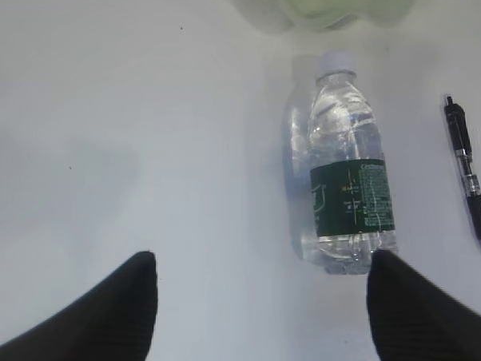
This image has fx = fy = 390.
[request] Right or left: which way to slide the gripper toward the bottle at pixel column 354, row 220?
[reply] right
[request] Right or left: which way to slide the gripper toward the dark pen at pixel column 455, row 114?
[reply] right
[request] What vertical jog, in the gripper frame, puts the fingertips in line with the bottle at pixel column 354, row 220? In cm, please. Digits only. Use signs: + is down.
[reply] 5.9
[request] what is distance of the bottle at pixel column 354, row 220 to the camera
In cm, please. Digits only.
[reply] 28.2
